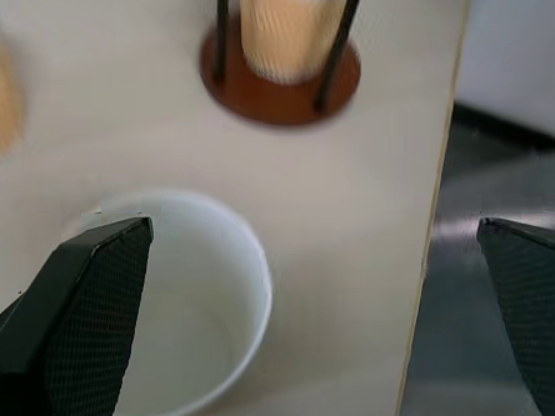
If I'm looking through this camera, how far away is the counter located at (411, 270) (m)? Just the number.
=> 0.282
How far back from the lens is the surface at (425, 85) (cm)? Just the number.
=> 34.1
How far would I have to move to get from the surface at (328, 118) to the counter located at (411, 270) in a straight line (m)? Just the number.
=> 0.106
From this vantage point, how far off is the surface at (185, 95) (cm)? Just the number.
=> 31.3
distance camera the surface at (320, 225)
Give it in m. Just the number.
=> 0.286
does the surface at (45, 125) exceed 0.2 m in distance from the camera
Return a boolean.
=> true
